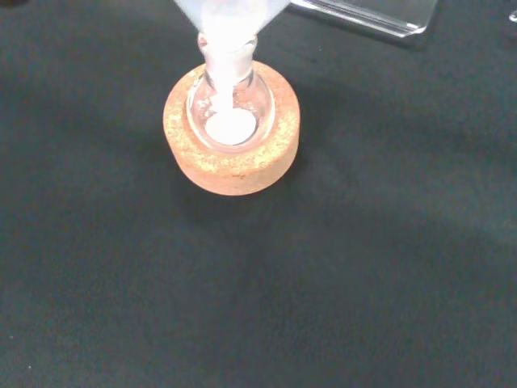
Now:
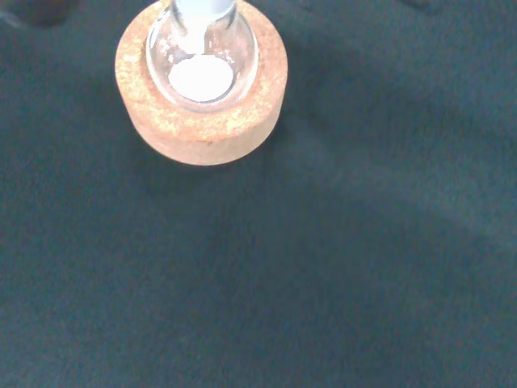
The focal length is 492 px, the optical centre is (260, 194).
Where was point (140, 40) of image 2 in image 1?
[181, 102]
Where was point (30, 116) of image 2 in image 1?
[99, 171]
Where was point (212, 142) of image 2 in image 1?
[244, 175]
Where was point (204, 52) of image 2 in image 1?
[233, 107]
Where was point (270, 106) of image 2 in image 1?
[288, 142]
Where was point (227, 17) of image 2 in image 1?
[248, 77]
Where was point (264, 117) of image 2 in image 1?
[284, 152]
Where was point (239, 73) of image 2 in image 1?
[261, 119]
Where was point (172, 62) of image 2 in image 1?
[208, 116]
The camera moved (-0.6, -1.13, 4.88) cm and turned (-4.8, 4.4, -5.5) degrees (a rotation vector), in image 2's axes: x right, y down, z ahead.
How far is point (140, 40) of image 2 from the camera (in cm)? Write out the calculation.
Match in image 1: (181, 102)
Lens distortion: small
With the camera's turn undone = (181, 102) rotated by (4.8, -4.4, 5.5) degrees = (151, 48)
Disparity in x = 151 − 140 = 11 px
Pixels from centre = 151 − 260 = -109 px
Depth = (focal length × move right − pixels from centre × move ahead) / disparity = (492 × (-0.6) − (-109) × 4.88) / 11 = (-295.2 − (-531.92)) / 11 = 236.72 / 11 = 21.5 cm
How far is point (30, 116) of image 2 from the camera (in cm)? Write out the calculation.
Match in image 1: (99, 171)
Lens distortion: small
With the camera's turn undone = (99, 171) rotated by (4.8, -4.4, 5.5) degrees = (59, 110)
Disparity in x = 59 − 30 = 29 px
Pixels from centre = 59 − 260 = -201 px
Depth = (focal length × move right − pixels from centre × move ahead) / disparity = (492 × (-0.6) − (-201) × 4.88) / 29 = (-295.2 − (-980.88)) / 29 = 685.68 / 29 = 23.6 cm
